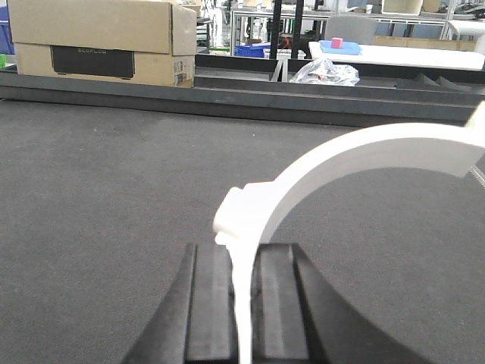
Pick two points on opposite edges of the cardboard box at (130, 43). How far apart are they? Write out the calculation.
Real span ≈ 51.1 cm
Opposite edges: (14, 43), (195, 43)
Span in the image = 195 - 14 = 181 px
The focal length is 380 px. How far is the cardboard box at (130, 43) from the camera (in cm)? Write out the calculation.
Depth = focal length × real span / span in the image = 380 × 51.1 / 181 = 107.3 cm
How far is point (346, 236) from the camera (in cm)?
59.9
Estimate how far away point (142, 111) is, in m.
1.091
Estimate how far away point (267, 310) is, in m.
0.085
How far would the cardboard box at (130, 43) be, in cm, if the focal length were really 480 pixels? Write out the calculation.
Depth = focal length × real span / span in the image = 480 × 51.1 / 181 = 135.5 cm
